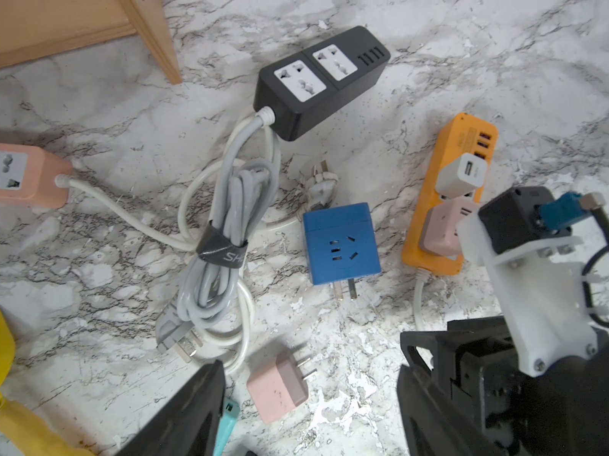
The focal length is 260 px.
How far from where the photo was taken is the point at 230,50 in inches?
11.99

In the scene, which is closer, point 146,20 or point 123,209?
point 146,20

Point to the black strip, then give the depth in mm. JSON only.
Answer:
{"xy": [320, 78], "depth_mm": 227}

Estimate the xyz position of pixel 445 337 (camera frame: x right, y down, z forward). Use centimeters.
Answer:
(9.6, 7.0, 17.1)

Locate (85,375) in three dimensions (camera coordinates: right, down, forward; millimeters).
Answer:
(-213, 134, 249)

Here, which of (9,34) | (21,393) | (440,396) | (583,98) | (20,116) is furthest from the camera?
(583,98)

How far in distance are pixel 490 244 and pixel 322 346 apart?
0.590ft

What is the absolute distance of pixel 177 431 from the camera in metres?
0.067

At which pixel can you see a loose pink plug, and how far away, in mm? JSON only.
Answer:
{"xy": [276, 387], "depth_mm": 230}

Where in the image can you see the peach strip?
(0, 173)

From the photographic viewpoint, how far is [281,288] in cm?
26.9

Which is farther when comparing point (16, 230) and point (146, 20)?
point (16, 230)

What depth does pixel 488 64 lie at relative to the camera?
0.315 meters

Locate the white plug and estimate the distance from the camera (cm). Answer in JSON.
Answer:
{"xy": [460, 173], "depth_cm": 23.2}

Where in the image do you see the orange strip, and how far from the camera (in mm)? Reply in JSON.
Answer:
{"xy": [453, 136], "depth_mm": 268}

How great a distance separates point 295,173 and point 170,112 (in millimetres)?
153

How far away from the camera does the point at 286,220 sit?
274 millimetres

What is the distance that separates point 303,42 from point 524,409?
0.367 metres

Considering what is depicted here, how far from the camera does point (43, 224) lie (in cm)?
26.6

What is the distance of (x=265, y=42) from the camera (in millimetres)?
308

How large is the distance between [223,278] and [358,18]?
12.92 inches

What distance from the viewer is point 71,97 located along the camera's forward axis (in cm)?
28.7
